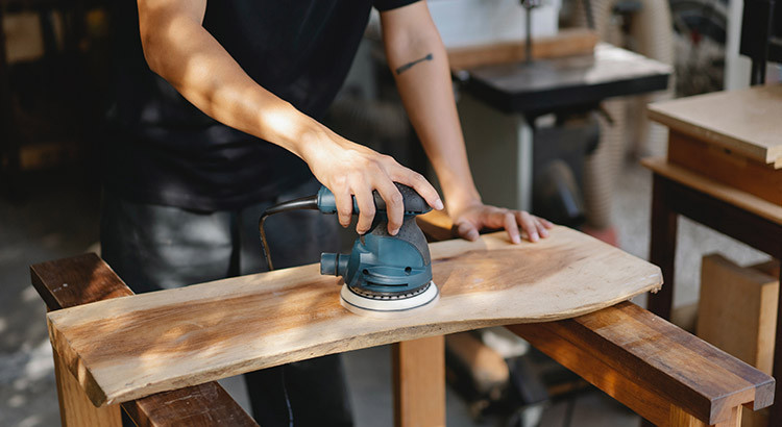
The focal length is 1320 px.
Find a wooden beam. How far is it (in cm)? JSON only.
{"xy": [320, 323], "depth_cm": 169.2}
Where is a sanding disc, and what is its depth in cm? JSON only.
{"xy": [388, 304], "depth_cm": 170.8}
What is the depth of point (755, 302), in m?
2.229
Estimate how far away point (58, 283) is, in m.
1.878
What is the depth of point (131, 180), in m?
2.015
